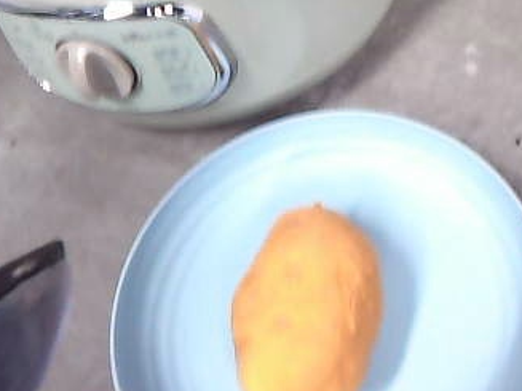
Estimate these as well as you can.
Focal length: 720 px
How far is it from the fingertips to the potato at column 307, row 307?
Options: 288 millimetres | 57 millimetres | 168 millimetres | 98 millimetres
168 millimetres
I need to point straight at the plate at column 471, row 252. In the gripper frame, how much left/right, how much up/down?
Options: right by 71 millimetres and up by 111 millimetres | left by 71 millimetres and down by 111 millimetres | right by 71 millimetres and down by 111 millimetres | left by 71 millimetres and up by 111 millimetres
right by 71 millimetres and down by 111 millimetres
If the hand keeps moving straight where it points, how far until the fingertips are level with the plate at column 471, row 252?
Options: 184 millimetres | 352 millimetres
184 millimetres
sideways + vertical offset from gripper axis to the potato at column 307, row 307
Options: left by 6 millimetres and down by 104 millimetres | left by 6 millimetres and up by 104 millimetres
left by 6 millimetres and down by 104 millimetres
